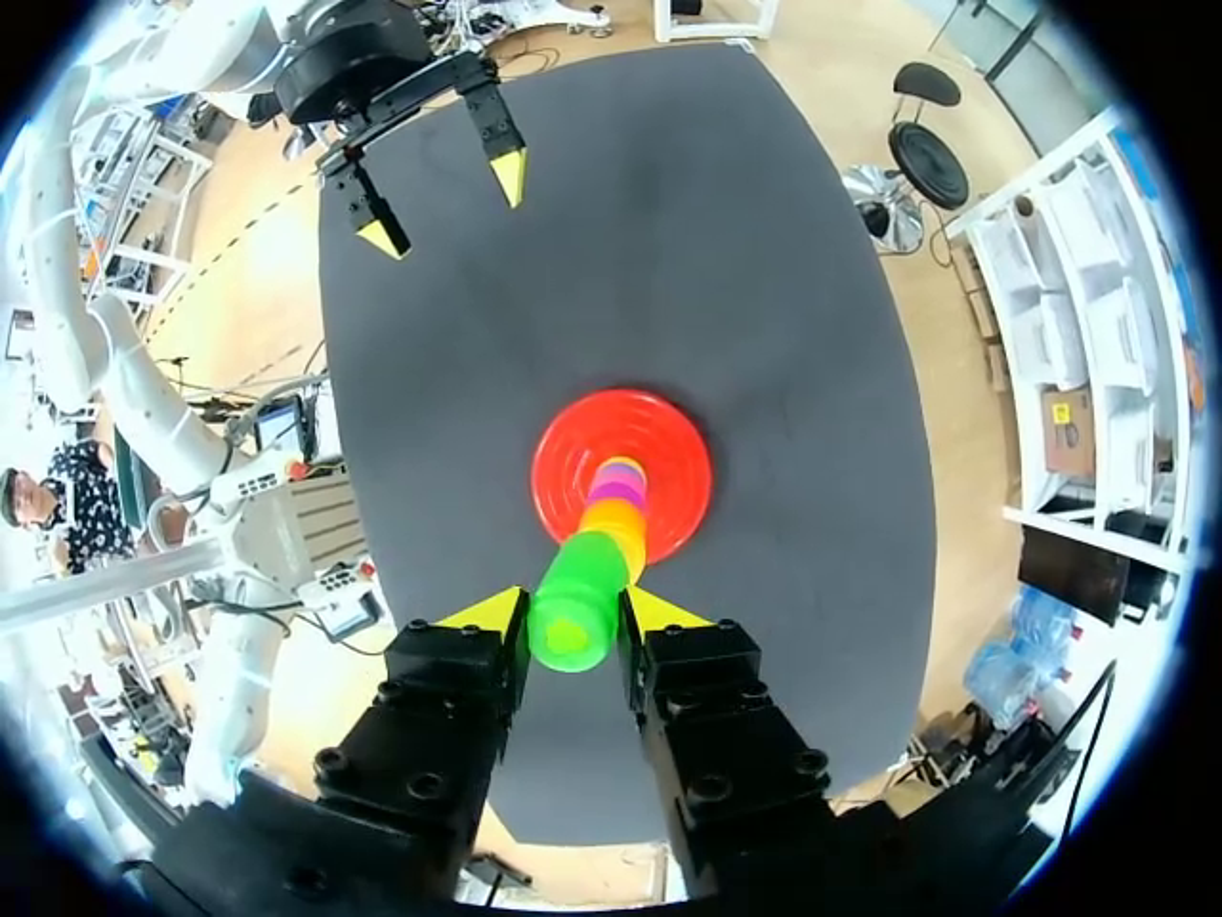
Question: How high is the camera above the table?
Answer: 15.3in.

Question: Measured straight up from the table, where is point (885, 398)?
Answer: 0.0in.

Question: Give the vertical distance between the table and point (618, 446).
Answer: 0.9in.

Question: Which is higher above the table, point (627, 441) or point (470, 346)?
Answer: Point (627, 441).

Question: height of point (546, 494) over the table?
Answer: 0.9in.

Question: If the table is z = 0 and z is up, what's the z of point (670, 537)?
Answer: 0.8in.

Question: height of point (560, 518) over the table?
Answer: 0.9in.

